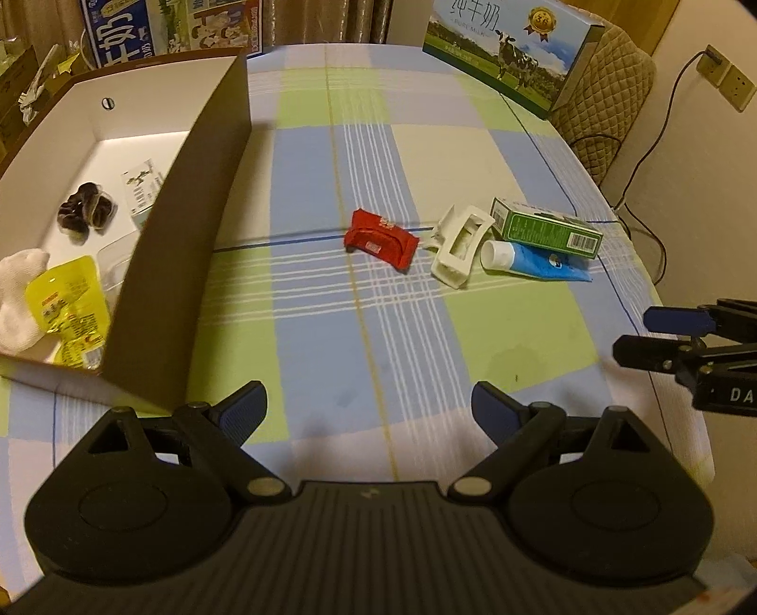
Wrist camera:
Width-wise, the red snack packet at (x=372, y=233) comes in at 3.3 centimetres.
A ruler laid along the red snack packet at (x=372, y=233) would read about 6.1 centimetres.
The camera sees the box at (x=519, y=223) at a depth of 30.1 centimetres.
